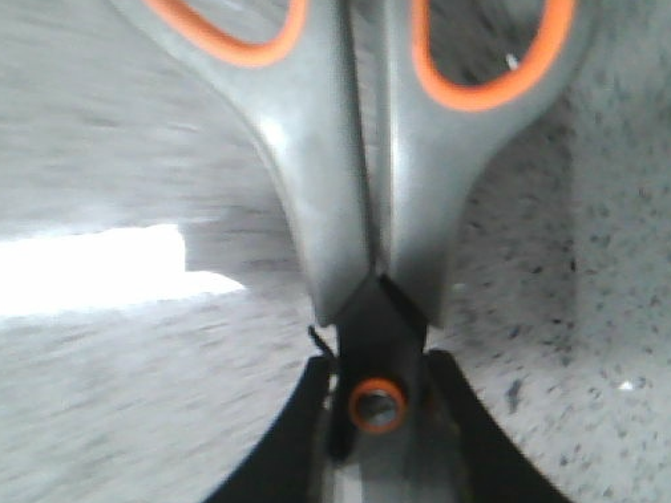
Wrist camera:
- Straight-line distance, point (663, 378) to the scissors at (420, 174)? Round it.
- ~11 centimeters.
- Estimate depth: point (585, 239). Round it.
- ~15 centimeters.
- What is the true 3D distance from point (490, 409) to point (219, 320)? Round it.
- ~7 centimeters.
- closest to cam between point (93, 57) and the scissors at (420, 174)?
- The scissors at (420, 174).
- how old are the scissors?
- can't tell from a photo
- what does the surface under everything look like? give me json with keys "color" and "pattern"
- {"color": "grey", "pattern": "speckled"}
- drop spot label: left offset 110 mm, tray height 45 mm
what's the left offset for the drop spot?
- the left offset is 110 mm.
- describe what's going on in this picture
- a pair of scissors with grey handles and orange trim lies on a speckled grey surface, seen close up. a bright white reflection shows on the left, and blurry dark gripper tips are at the bottom by the pivot.
